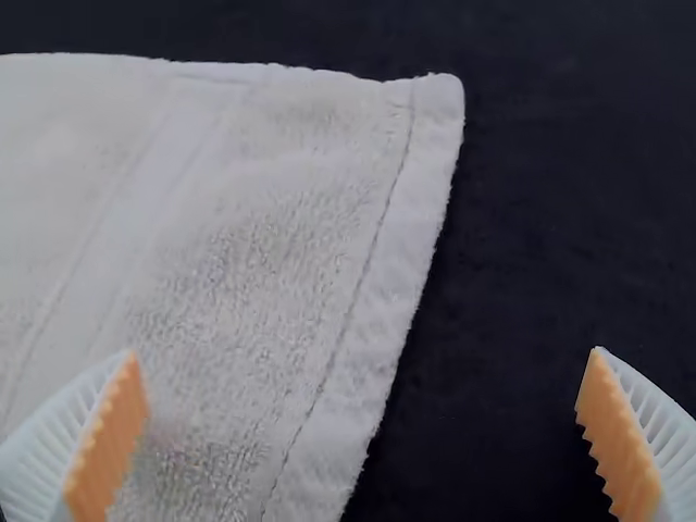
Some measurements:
Depth of the stitched hem at pixel (374, 244) from the viewer? -> 14.4 cm
20 cm — is point (477, 72) closer than that to the camera? True or false? -> True
Please report the distance between the lens and point (331, 23). -> 19.3 cm
What's the distance from my viewpoint to point (132, 85)? -> 18.8 cm
Which is at a greater distance from the camera, point (575, 162) or point (151, 360)? -> Point (575, 162)
Using depth, how far is the stitched hem at pixel (374, 244) from point (575, 162)? -> 6.1 cm
What's the distance to point (562, 44) from the camera position? -> 17.8 cm
Estimate the true distance between point (331, 23) and point (106, 251). -> 11.0 cm
